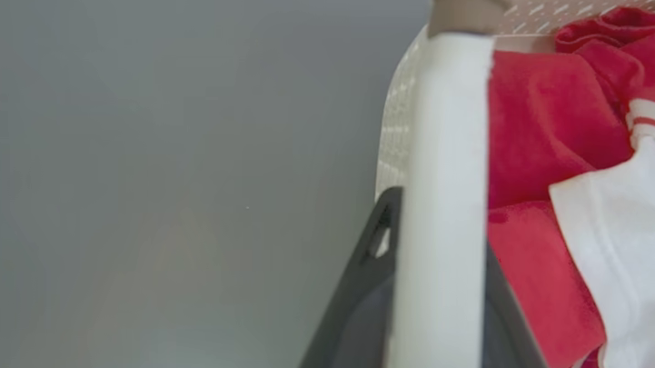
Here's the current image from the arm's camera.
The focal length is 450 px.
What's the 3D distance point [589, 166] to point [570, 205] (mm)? 16mm
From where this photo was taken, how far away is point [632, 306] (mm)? 141mm
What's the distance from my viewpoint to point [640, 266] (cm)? 14.0cm
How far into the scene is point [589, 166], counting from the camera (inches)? 5.7in
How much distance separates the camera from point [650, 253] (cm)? 13.9cm
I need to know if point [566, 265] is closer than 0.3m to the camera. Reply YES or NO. YES
